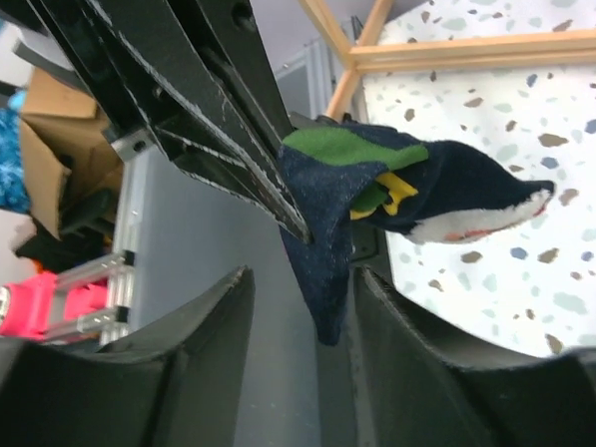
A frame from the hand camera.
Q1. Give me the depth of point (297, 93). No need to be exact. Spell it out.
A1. Six hundred forty-four millimetres.

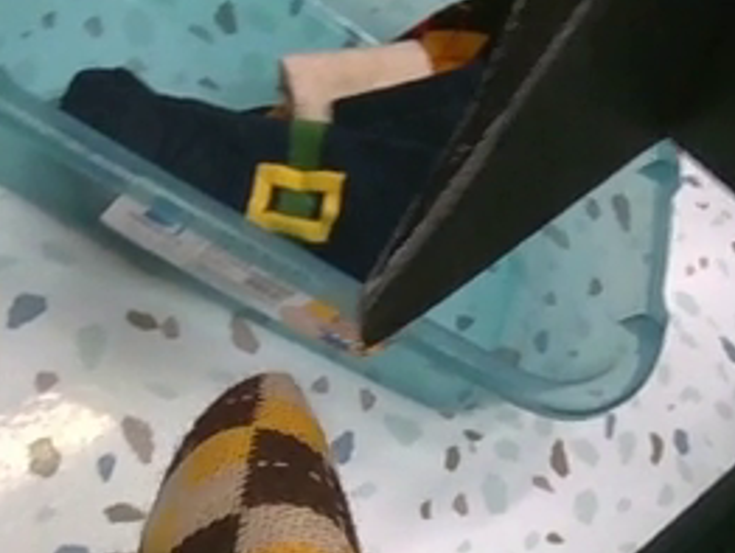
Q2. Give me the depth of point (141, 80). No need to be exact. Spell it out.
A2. Four hundred ninety-one millimetres.

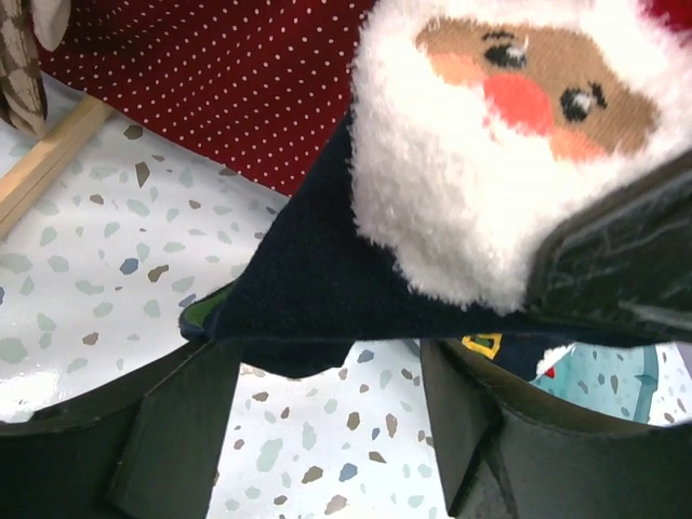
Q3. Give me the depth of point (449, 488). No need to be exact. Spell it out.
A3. One hundred seven millimetres.

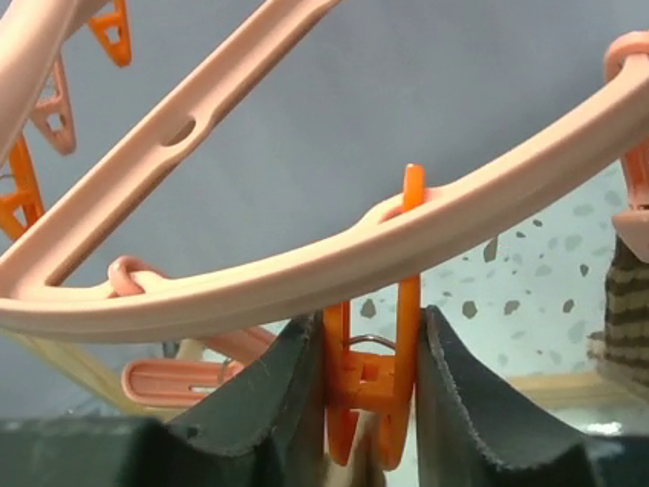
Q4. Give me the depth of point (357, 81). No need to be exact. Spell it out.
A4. Five hundred seventy-five millimetres.

